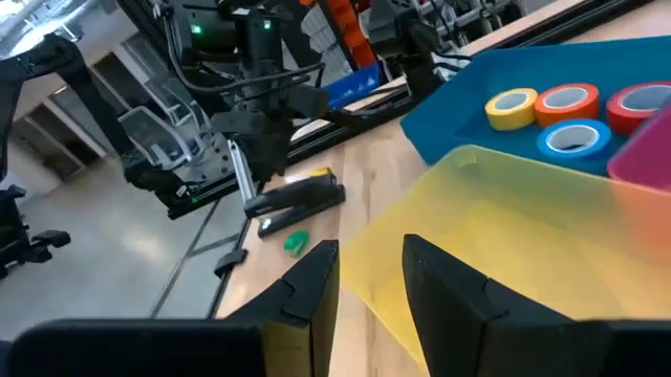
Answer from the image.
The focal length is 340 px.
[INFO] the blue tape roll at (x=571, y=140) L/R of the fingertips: right
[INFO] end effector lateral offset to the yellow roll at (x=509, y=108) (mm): 216 to the right
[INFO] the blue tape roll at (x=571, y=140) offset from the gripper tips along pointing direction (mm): 245
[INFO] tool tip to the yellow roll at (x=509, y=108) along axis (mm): 362
